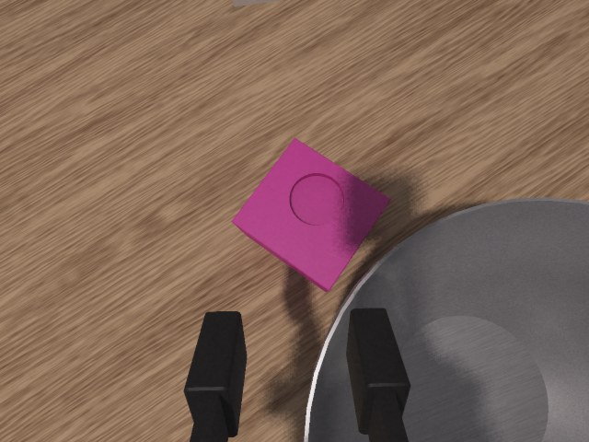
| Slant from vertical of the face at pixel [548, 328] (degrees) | 56 |
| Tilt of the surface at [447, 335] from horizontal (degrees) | 0 |
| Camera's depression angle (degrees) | 77 |
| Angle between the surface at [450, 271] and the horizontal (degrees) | 43 |
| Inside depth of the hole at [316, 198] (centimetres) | 0.4 |
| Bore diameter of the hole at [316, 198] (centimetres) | 2.8 |
